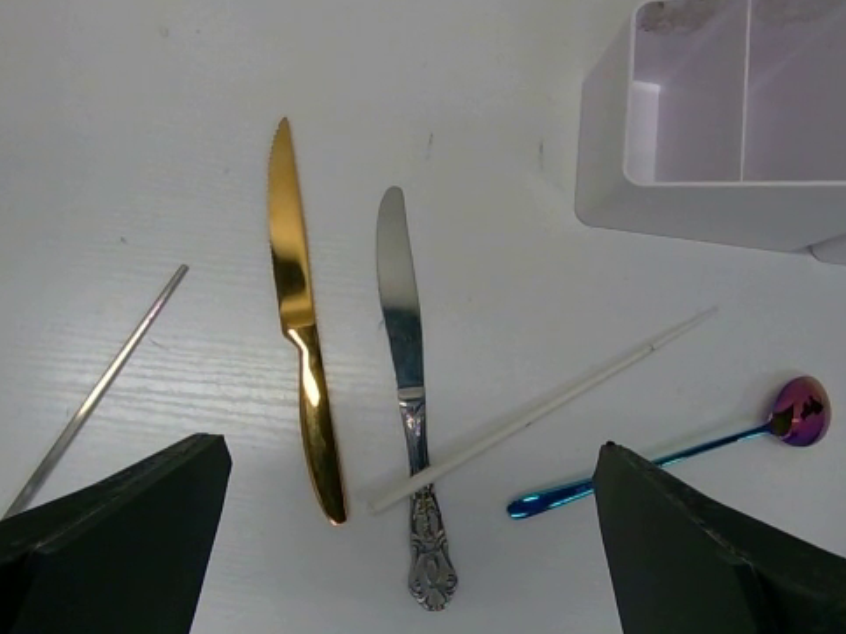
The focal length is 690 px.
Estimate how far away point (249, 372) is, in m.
0.36
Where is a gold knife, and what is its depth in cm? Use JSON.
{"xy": [300, 330], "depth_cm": 36.3}
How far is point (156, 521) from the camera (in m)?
0.11
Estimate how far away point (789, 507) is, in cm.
40.3
